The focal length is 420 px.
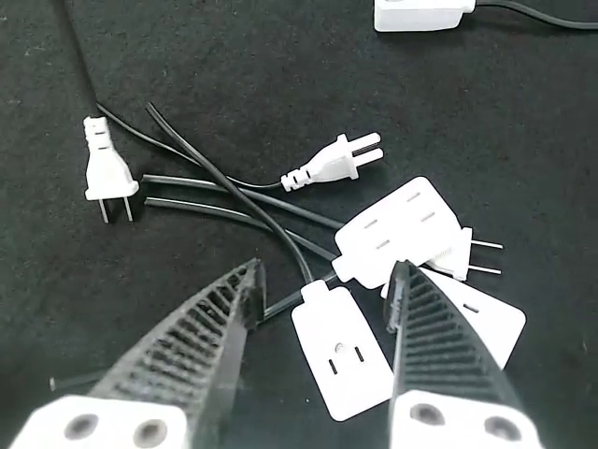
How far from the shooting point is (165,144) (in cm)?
23.2

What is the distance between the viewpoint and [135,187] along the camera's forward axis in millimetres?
212

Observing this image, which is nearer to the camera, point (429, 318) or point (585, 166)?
point (429, 318)

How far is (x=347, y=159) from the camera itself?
0.680 ft

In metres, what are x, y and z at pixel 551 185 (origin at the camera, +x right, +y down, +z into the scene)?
(0.130, -0.016, 0.215)

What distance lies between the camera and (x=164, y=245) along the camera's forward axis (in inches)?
8.40

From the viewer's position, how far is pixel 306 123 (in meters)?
0.23

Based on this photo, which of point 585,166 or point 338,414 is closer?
point 338,414

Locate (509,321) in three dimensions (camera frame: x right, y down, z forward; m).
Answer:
(0.086, 0.041, 0.170)

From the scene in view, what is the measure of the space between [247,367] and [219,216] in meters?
0.07

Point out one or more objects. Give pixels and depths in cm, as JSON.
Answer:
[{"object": "plug", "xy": [464, 253], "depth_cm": 19.3}, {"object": "wider socket", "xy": [397, 229], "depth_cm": 18.1}]

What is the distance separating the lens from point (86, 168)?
231 mm

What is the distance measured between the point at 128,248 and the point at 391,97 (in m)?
0.16

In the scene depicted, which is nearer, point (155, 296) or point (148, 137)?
point (155, 296)

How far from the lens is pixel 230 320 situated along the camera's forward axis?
0.10 meters

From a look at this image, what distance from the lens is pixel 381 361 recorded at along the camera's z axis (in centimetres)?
16.3

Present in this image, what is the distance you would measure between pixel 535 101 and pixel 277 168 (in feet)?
0.48

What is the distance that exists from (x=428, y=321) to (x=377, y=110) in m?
0.16
